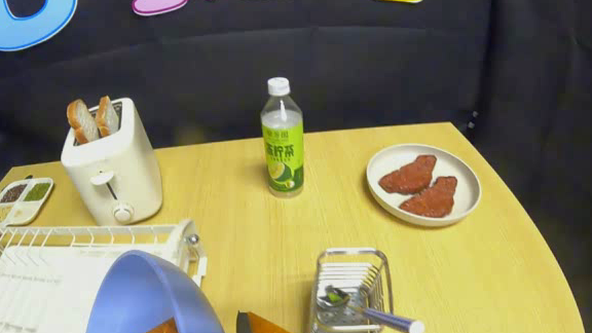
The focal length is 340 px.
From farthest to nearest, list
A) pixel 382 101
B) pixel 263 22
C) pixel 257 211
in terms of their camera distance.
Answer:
1. pixel 382 101
2. pixel 263 22
3. pixel 257 211

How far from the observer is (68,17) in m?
0.50

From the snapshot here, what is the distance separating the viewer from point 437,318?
349mm

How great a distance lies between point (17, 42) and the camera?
0.49 m

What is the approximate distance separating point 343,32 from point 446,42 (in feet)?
0.98

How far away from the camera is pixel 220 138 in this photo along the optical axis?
0.77 metres

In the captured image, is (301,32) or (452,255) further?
(301,32)

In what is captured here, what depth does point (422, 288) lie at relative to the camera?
0.39 meters

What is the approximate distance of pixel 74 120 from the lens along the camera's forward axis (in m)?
0.43

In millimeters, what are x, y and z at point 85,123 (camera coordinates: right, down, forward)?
(-330, -84, 458)

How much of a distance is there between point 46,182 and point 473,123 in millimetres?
1185

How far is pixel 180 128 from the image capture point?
733 mm

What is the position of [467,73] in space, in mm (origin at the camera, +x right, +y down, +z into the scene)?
(494, -295, 825)

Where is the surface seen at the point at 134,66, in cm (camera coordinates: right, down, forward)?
(-32.3, -24.5, 61.0)

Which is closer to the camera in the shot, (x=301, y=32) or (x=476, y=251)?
(x=476, y=251)

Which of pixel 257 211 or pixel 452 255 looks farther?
pixel 257 211

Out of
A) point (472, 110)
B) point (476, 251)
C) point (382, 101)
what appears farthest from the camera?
point (472, 110)

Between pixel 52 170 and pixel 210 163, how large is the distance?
404 mm

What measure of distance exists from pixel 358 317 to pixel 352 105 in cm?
59.4

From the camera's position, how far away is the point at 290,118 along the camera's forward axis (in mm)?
466

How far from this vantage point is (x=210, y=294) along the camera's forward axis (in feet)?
1.29

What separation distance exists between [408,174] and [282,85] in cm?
27.7

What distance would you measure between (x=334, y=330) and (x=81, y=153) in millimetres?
415
